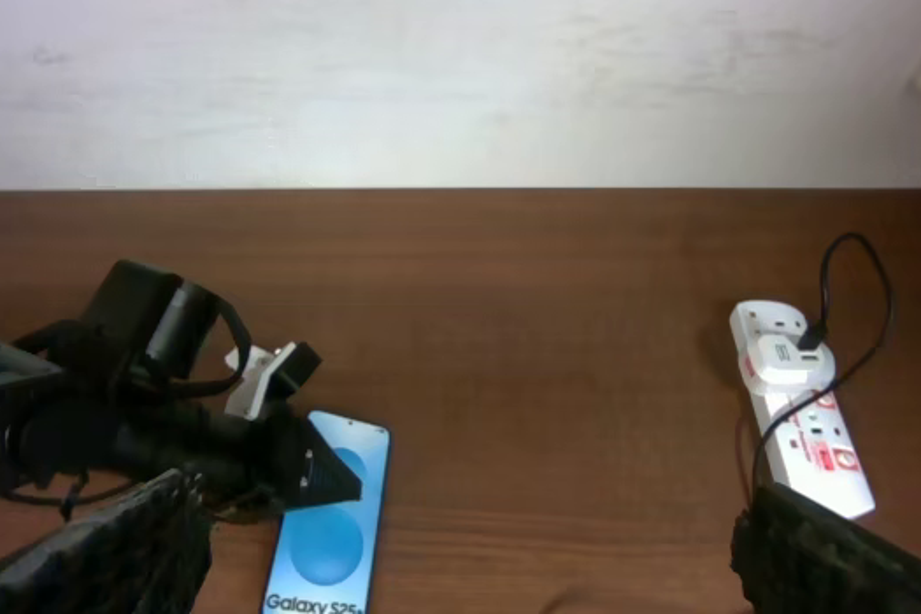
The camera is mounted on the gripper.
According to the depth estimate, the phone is 0.411 meters from the camera.
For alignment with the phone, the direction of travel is left.
